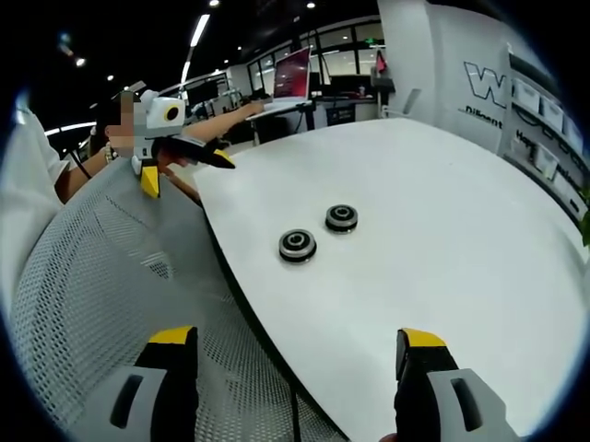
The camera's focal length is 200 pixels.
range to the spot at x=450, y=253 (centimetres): 19.5
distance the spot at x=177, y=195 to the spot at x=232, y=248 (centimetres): 15.5
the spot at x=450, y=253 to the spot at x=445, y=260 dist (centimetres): 1.6
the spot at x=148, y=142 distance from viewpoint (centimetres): 20.1
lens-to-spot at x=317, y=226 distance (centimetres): 26.2
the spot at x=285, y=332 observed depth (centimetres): 16.4
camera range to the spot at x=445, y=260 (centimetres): 19.0
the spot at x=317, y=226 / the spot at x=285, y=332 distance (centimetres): 14.6
